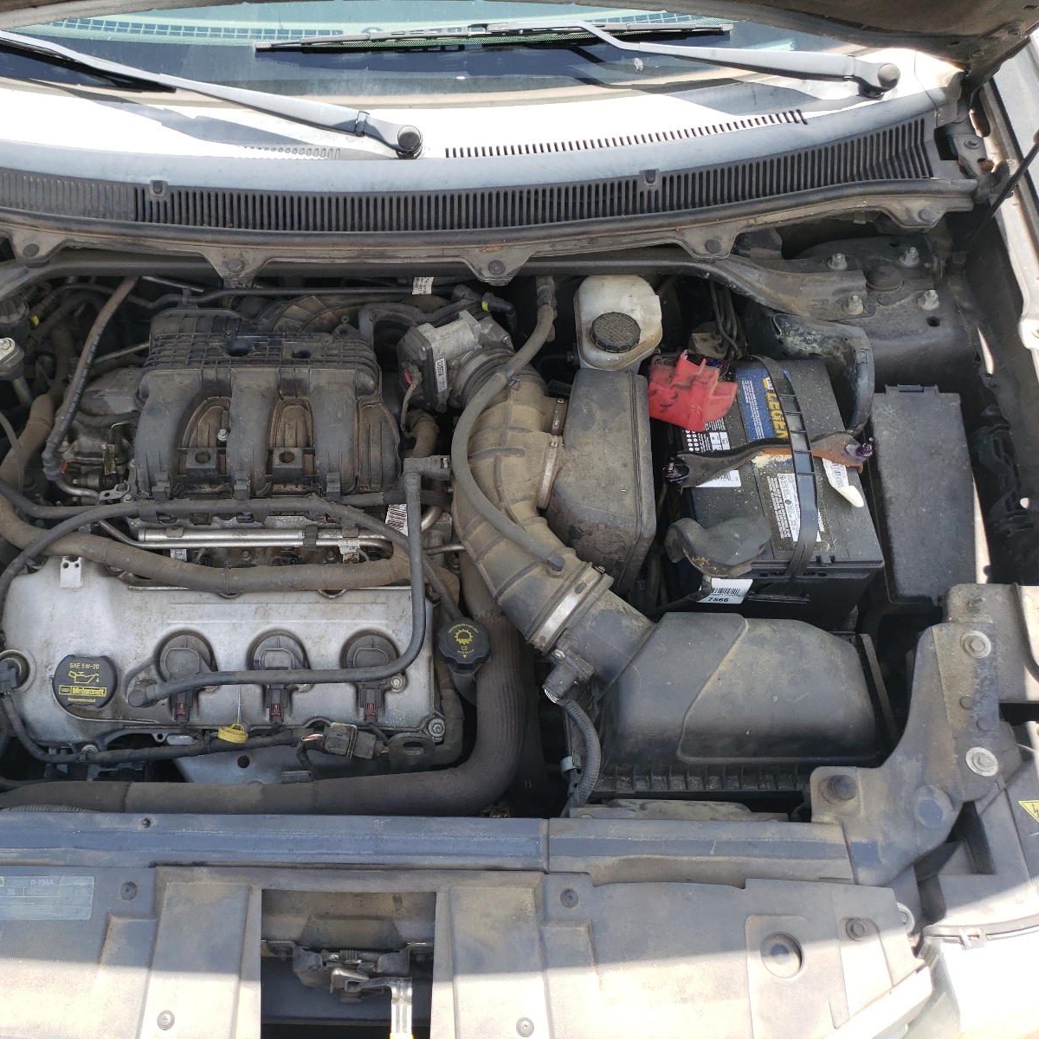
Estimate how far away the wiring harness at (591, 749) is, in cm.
107.0
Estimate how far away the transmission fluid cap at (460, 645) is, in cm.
117.7
